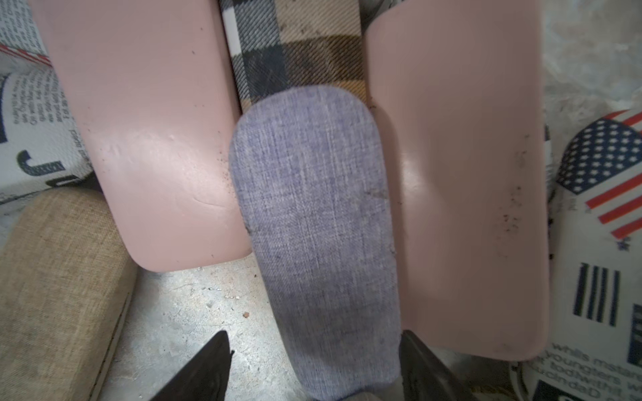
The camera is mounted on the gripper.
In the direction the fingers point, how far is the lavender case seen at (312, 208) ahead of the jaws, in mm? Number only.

14

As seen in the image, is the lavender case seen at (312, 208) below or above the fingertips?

above

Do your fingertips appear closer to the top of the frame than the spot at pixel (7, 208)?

no

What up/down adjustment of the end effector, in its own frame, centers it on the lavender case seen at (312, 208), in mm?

51 up

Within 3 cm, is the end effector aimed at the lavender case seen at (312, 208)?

no

